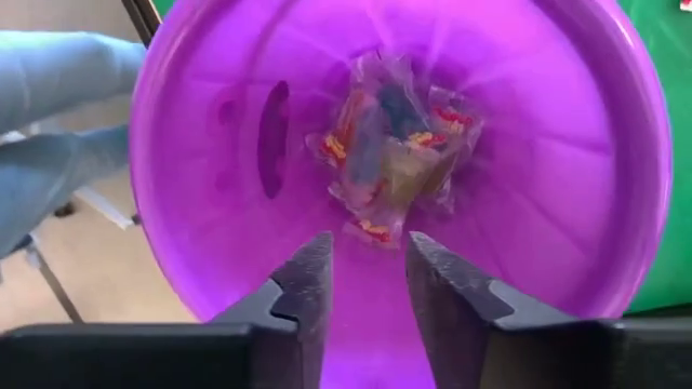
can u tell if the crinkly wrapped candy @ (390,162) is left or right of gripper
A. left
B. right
B. right
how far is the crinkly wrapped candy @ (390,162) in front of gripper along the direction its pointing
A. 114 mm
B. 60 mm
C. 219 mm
A. 114 mm
